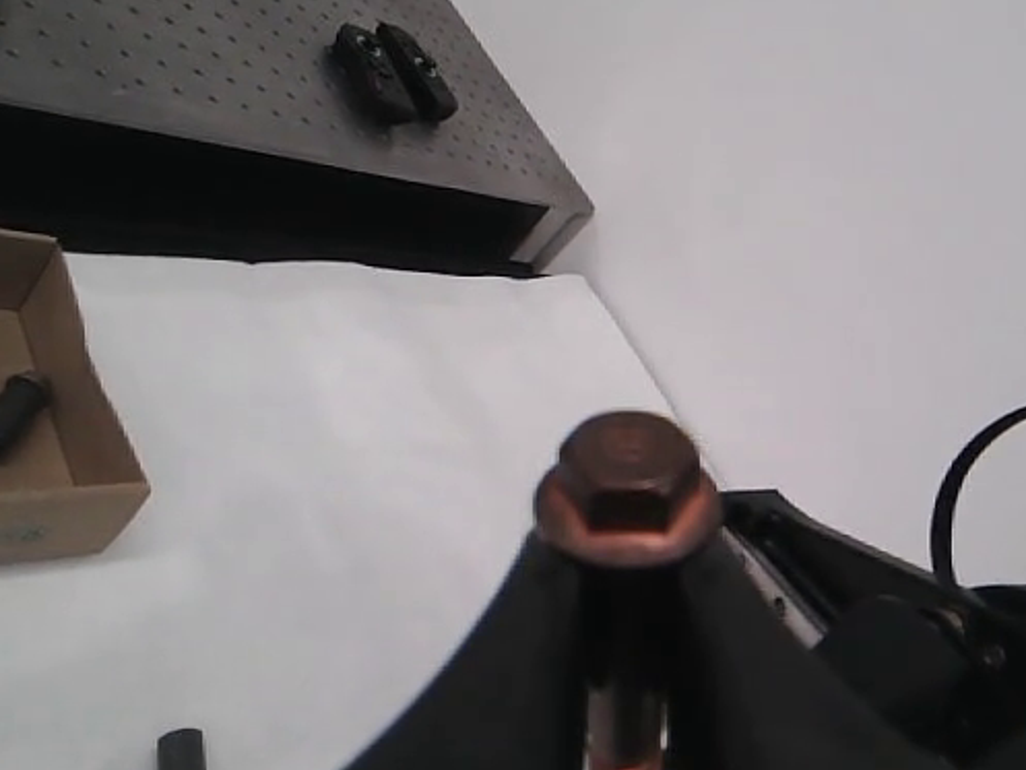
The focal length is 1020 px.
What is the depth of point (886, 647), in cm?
21.4
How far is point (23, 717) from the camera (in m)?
0.40
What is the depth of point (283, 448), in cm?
58.3
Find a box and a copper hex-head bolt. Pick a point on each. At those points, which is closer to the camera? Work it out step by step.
Box: at (67, 490), depth ~ 41.6 cm
Copper hex-head bolt: at (626, 500), depth ~ 10.1 cm
Comparison: 10.1 < 41.6
Closer: copper hex-head bolt
